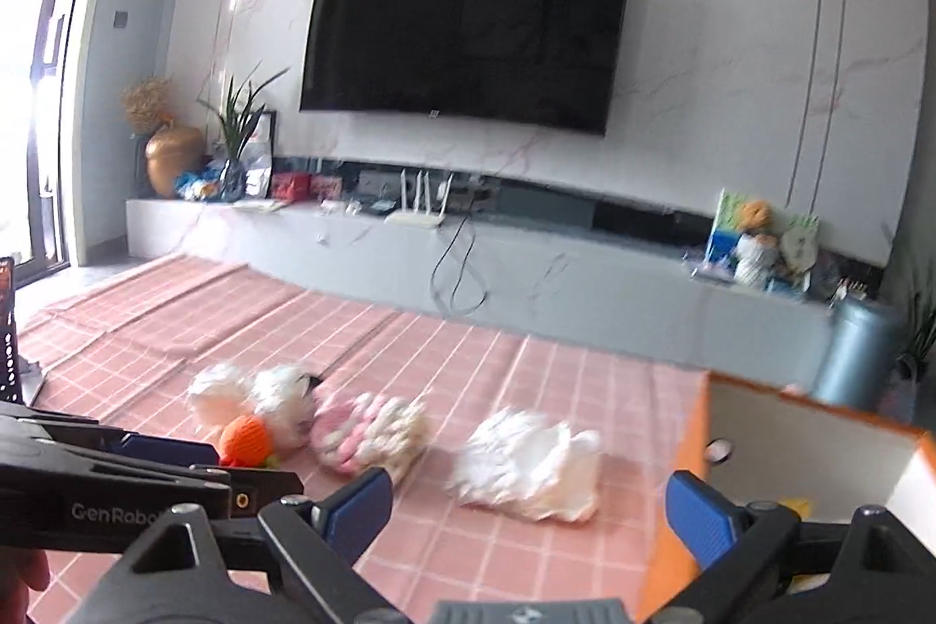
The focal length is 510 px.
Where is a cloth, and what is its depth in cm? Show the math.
Location: (525, 465)
Edges: (461, 448), (598, 484)
Size in pixels = √((598 - 461)² + (484 - 448)²) = 142 px
Actual size ≈ 11.4 cm
Depth = focal length · actual size / size in pixels = 510 · 11.4 / 142 = 40.9 cm
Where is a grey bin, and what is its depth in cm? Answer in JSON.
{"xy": [855, 354], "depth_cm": 130.6}
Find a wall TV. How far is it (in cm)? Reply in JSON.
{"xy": [464, 31], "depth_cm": 148.7}
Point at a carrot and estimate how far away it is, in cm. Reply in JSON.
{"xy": [246, 438], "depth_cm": 32.9}
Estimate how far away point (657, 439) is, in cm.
49.0
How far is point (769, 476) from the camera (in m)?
0.386
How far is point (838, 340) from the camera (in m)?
1.363
